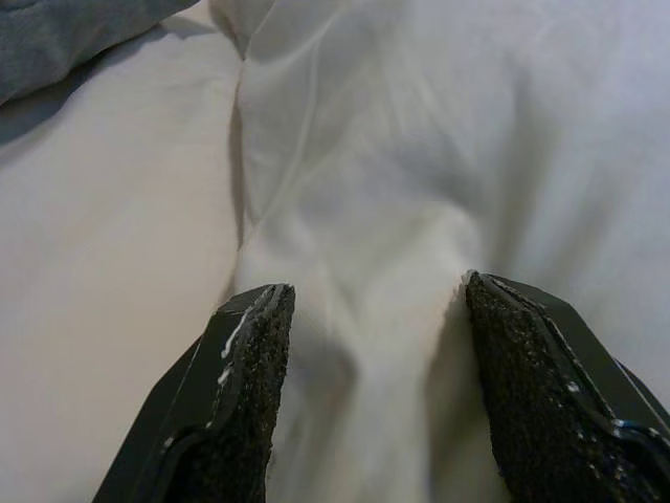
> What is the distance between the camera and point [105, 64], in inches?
Around 10.1 inches.
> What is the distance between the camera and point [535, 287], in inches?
Around 3.6 inches.
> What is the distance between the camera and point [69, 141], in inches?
Around 8.3 inches.
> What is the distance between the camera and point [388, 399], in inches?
Around 3.7 inches.
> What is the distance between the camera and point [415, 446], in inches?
Around 3.5 inches.
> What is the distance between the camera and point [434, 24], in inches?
Around 5.6 inches.
